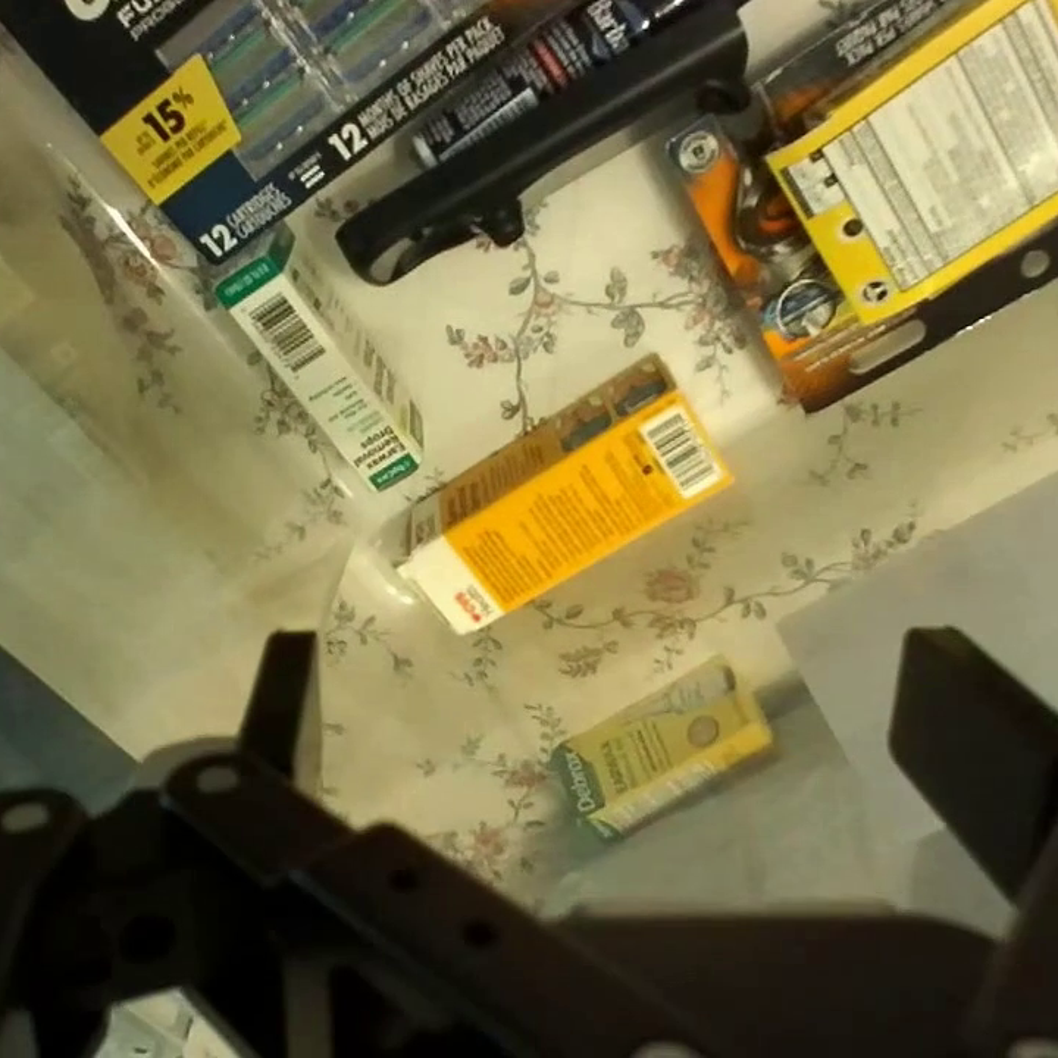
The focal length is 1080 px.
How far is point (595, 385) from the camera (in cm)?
46.5
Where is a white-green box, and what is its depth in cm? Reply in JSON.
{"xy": [325, 375], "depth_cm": 41.3}
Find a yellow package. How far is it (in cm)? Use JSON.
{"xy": [979, 149], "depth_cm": 38.8}
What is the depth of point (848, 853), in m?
0.46
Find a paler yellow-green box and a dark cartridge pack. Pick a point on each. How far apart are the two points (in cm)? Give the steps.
Paler yellow-green box: at (661, 745), depth: about 53.7 cm
Dark cartridge pack: at (259, 105), depth: about 38.9 cm
Offset in the image plane: about 31.6 cm
Depth offset = 53.7 - 38.9 = 14.8 cm
Straight-line distance = sqrt(offset in the image plane^2 + depth offset^2) = sqrt(31.6^2 + 14.8^2) = 34.9 cm
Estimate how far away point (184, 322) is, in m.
0.45
